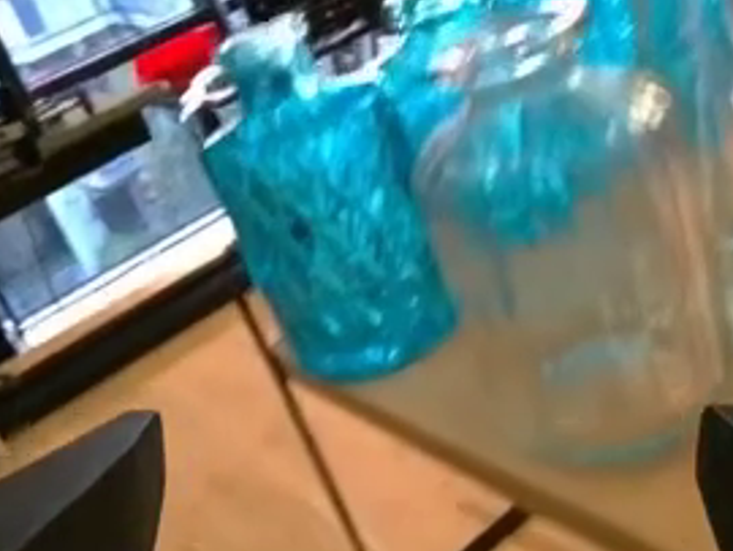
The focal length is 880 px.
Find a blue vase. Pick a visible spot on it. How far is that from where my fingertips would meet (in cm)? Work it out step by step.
Where the fingertips would meet: pixel (437, 441), depth ~ 10.9 cm
Blue vase: pixel (308, 175), depth ~ 26.1 cm
Forward = object depth - fingertip depth = 26.1 - 10.9 = 15.2 cm
Right of the fingertips ~ -2.4 cm
Down from the fingertips ~ -5.3 cm
Total distance = sqrt(forward**2 + right**2 + down**2) = sqrt(15.2**2 + (-2.4)**2 + (-5.3)**2) = 16.3 cm
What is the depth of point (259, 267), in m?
0.28
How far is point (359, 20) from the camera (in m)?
2.53
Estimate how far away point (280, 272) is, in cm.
27.7
